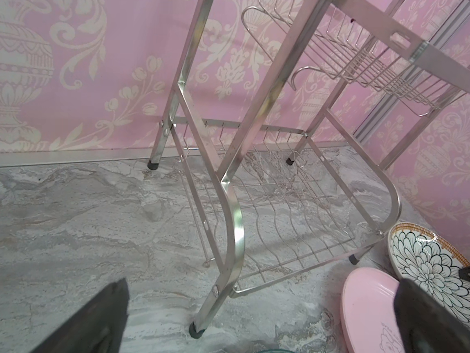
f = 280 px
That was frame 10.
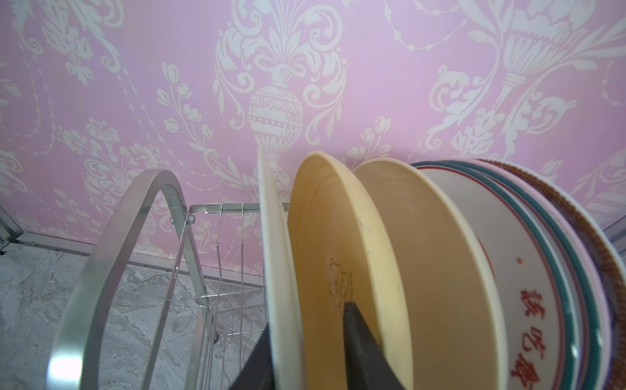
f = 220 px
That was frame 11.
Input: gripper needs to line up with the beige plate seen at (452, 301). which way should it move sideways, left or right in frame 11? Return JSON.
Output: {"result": "right"}
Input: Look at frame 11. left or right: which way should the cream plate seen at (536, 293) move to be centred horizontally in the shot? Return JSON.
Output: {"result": "left"}
